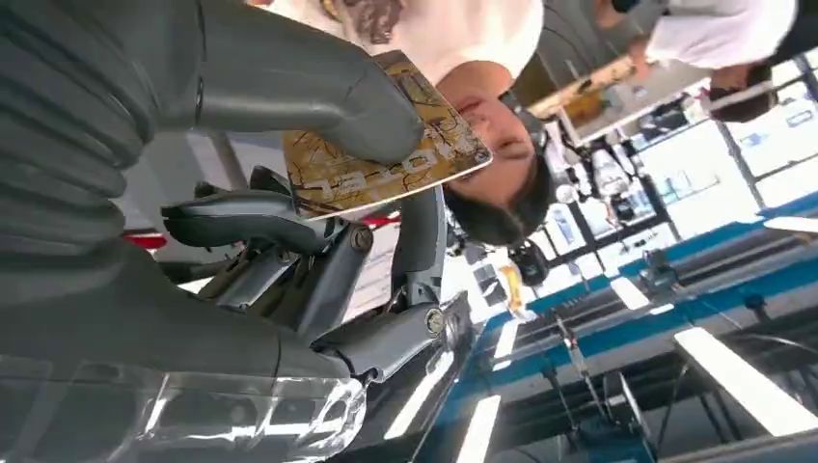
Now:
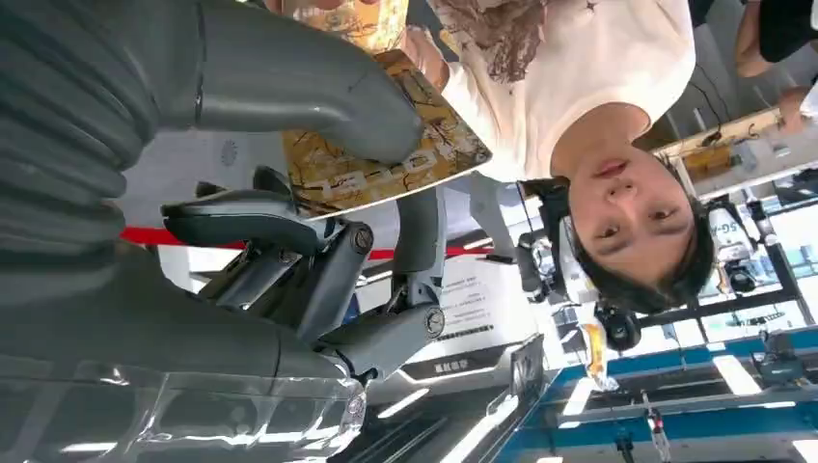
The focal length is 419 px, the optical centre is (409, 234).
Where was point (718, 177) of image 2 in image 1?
[593, 121]
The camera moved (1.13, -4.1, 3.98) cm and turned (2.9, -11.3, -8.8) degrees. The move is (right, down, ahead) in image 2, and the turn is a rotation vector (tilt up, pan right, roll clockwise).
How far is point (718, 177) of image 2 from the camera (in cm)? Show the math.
Same point in image 1: (593, 121)
Lens distortion: small
Without the rotation = (593, 121) rotated by (-2.9, 11.3, 8.8) degrees = (715, 171)
Disparity in y = 171 - 177 = -6 px, too small to triangulate
Depth ≈ 225.8 cm
